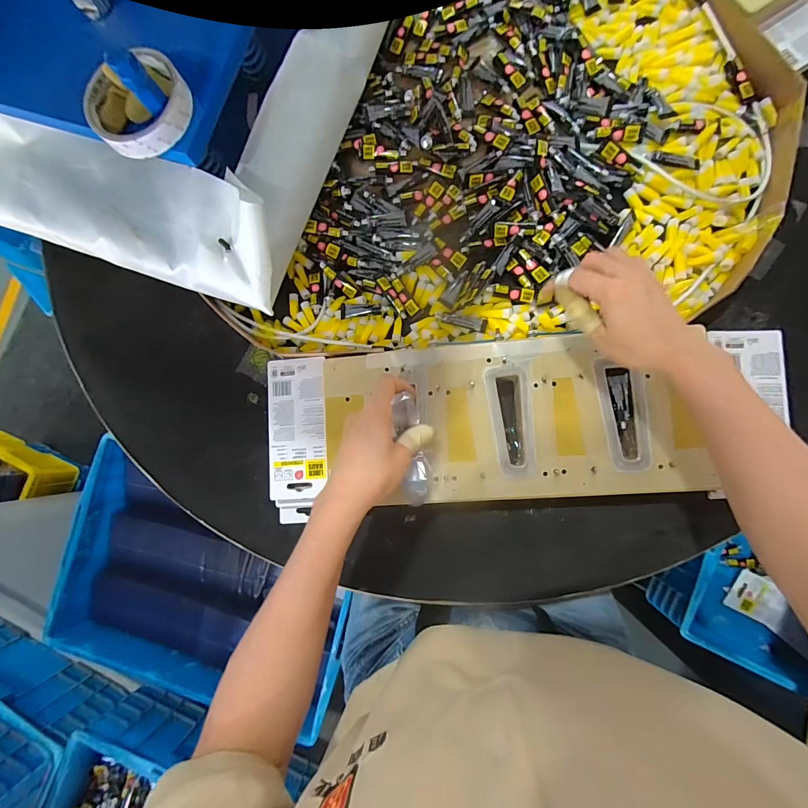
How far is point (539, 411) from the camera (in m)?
0.367
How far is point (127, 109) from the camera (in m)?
0.308
